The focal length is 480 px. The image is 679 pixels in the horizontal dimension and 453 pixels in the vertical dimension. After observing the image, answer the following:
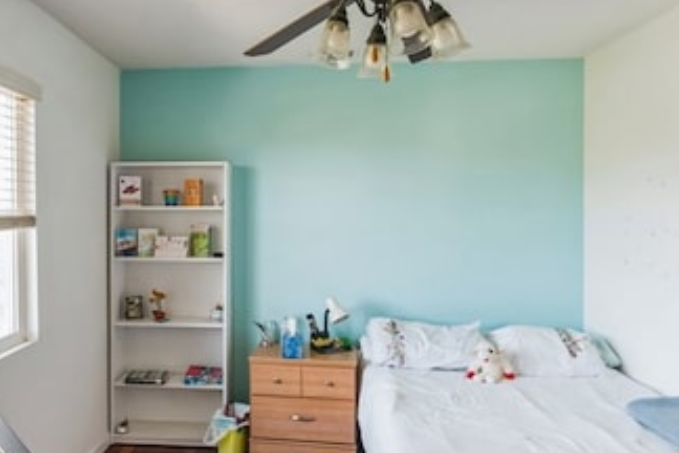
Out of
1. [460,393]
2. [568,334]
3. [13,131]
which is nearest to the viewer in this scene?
[13,131]

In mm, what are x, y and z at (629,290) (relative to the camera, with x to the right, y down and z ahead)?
(1537, 348, 3013)

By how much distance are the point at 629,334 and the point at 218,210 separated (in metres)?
2.47

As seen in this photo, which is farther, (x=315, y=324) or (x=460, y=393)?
(x=315, y=324)

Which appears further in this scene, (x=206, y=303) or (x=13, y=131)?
(x=206, y=303)

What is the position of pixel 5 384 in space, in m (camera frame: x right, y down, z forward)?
(-1.43, 0.67, 1.82)

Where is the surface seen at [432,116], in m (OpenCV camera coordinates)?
(0.55, -0.72, 3.29)

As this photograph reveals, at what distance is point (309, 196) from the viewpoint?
3.23 metres

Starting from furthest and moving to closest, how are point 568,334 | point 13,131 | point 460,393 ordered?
point 568,334 → point 460,393 → point 13,131

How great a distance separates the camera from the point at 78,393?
8.19 feet

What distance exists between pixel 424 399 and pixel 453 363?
1.79 ft

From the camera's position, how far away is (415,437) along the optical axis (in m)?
2.11

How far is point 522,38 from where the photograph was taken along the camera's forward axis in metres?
2.92

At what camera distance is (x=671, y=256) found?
8.91 feet

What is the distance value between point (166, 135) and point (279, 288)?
4.26 ft

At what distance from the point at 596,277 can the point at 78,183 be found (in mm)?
3153

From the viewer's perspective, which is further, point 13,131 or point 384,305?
point 384,305

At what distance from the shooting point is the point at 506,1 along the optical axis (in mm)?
2370

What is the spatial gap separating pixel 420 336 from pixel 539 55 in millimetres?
1898

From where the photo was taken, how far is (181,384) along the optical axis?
300 centimetres

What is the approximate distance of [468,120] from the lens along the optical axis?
3311 mm

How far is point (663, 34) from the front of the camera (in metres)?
2.70

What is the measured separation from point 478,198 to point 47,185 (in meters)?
2.59
